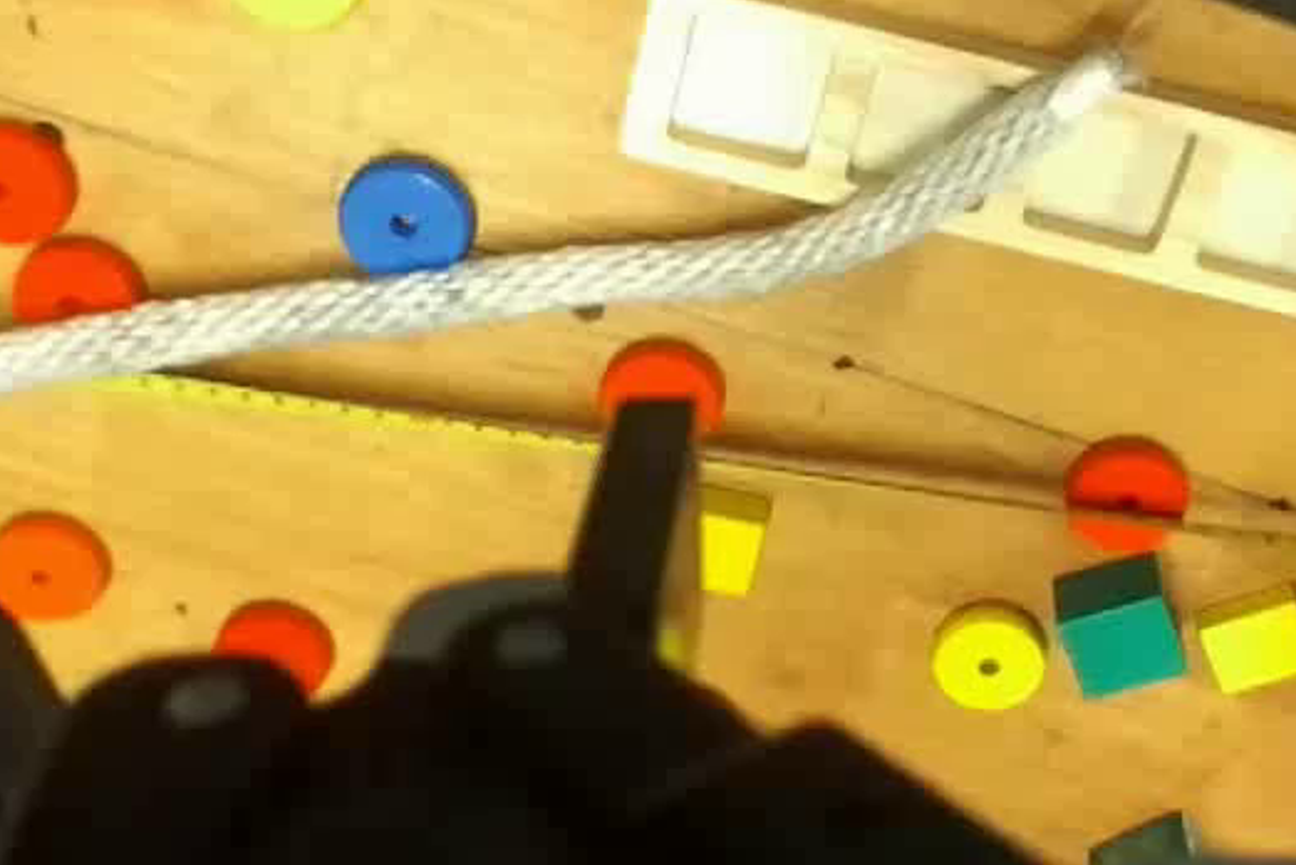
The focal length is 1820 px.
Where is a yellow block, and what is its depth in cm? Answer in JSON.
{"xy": [1257, 643], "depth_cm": 57.5}
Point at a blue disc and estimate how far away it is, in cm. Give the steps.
Position in the image: (410, 221)
Endpoints: (340, 215), (474, 215)
Apparent size = 474 - 340 = 134 px
True size: about 3.8 cm
Distance from the camera = focal length * true size / apparent size = 1820 * 3.8 / 134 = 51.6 cm
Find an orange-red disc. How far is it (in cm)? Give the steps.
Position in the image: (3, 172)
Endpoints: (6, 120), (6, 241)
Apparent size = 241 - 120 = 121 px
True size: about 3.6 cm
Distance from the camera = focal length * true size / apparent size = 1820 * 3.6 / 121 = 54.1 cm
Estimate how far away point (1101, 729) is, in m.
0.607
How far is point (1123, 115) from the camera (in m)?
0.497
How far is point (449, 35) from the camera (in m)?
0.500
